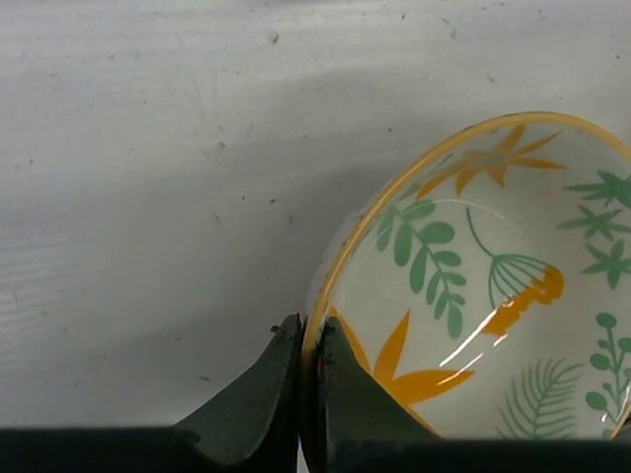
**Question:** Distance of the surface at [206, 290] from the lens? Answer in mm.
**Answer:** 179 mm

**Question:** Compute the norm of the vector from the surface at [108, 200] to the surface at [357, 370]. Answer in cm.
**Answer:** 9.9 cm

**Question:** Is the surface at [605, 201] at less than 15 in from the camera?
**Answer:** Yes

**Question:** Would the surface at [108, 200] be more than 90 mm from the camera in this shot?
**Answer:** Yes

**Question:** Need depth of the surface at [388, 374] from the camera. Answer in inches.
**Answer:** 7.2 in

